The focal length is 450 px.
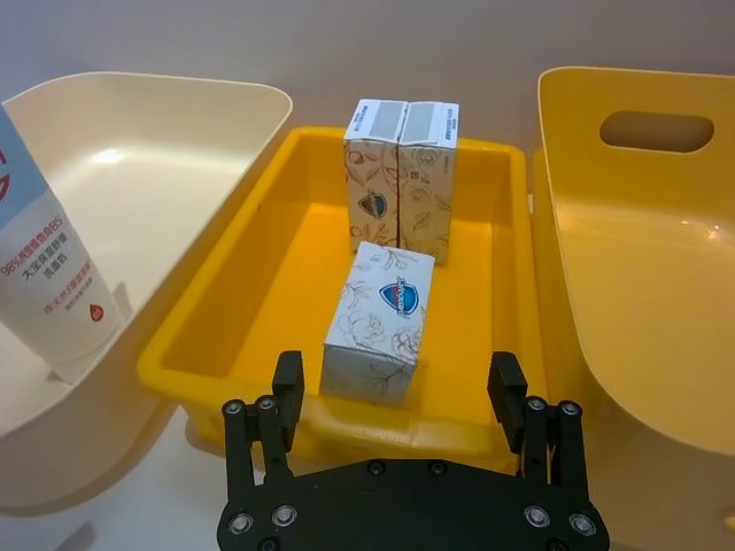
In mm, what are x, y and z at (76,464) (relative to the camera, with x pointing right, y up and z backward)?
(-137, -88, -209)

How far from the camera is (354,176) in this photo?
0.984ft

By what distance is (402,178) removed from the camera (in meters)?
0.290

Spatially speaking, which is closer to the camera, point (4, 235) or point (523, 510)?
point (523, 510)

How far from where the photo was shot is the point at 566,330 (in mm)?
167

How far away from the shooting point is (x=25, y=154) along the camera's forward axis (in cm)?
21.6

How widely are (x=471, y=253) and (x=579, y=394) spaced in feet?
0.674

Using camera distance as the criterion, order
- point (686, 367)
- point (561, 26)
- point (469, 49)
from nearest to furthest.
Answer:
1. point (686, 367)
2. point (561, 26)
3. point (469, 49)

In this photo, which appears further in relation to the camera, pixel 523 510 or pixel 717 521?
pixel 717 521

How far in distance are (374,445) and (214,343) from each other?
0.118m

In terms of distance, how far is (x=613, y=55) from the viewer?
325mm

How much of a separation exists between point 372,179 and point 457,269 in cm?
9.7

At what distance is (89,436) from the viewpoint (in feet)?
0.671

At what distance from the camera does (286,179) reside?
0.330 meters

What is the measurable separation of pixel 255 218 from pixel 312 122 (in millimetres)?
170

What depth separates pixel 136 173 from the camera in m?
0.441

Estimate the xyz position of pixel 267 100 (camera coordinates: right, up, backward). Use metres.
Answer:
(-0.091, 0.157, -0.401)

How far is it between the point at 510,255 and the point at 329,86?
227 mm

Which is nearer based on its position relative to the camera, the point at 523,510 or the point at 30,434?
the point at 523,510

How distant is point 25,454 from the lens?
18.3 cm

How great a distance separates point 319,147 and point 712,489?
311mm

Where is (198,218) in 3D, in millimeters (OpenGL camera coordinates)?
(-149, 50, -392)

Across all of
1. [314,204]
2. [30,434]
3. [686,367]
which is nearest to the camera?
[30,434]
